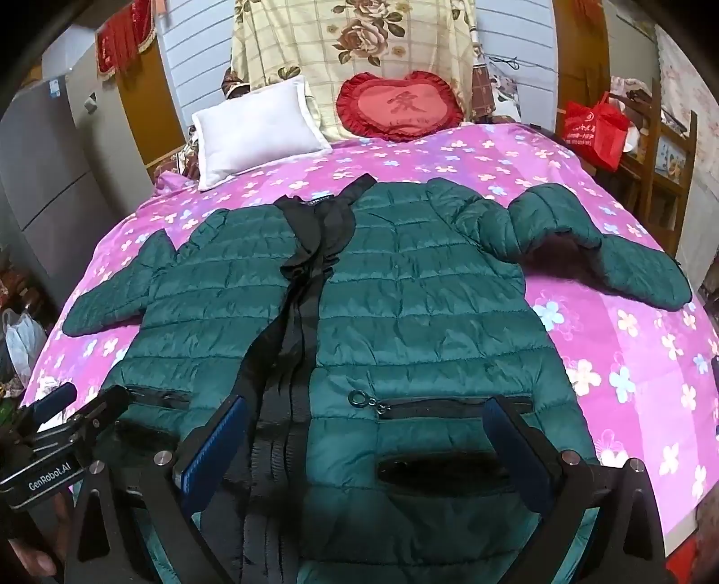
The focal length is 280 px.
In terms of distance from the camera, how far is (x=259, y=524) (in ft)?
0.418

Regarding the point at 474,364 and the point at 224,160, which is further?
the point at 224,160

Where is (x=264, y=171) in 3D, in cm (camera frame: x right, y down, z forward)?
(-27.5, -41.2, 66.4)

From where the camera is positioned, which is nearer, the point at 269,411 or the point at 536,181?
the point at 269,411

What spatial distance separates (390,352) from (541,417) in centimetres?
12.3

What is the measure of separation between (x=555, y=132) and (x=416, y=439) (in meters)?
1.468

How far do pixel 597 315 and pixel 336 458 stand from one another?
302 millimetres

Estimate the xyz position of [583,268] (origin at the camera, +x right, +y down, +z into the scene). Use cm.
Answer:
(29.2, -6.6, 27.4)

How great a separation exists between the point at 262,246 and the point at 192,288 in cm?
10.5

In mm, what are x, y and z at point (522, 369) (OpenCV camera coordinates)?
(119, 38, 179)

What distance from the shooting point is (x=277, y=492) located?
143 mm

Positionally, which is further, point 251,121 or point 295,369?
point 251,121

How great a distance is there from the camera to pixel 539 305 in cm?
24.9

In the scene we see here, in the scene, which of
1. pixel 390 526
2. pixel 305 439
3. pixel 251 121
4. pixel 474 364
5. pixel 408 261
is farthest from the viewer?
pixel 251 121

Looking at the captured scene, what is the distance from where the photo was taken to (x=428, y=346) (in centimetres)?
20.4

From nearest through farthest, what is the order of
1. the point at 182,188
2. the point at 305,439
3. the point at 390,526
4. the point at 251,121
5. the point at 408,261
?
1. the point at 390,526
2. the point at 305,439
3. the point at 408,261
4. the point at 251,121
5. the point at 182,188

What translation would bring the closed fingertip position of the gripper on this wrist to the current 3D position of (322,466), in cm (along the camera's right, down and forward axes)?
(-2.5, 5.3, 2.2)

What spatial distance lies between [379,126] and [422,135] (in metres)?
0.152

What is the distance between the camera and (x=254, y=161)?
0.690 metres

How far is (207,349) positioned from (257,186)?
0.517m

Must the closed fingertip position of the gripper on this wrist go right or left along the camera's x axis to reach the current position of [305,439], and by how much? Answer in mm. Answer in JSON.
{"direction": "left", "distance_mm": 37}

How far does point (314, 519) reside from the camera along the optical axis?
127 millimetres

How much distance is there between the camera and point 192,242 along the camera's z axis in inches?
15.31

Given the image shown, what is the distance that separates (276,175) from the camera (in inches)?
24.33

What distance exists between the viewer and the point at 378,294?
249 millimetres

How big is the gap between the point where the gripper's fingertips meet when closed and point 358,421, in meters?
0.053

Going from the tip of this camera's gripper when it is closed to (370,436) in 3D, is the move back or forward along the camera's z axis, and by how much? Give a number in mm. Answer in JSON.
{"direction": "forward", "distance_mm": 35}
